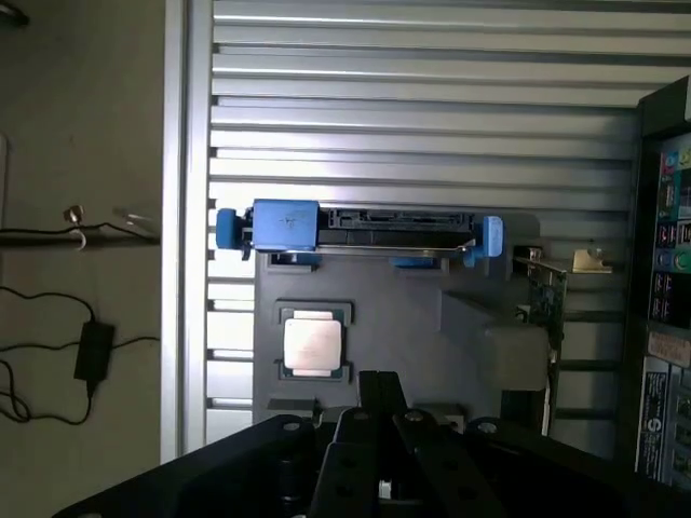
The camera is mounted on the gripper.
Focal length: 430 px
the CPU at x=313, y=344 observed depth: 12.4 inches.
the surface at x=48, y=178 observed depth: 47.0 inches.
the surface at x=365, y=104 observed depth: 13.0 inches.
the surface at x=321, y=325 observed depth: 12.3 inches.
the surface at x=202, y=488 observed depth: 3.3 inches.
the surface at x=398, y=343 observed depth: 12.8 inches.
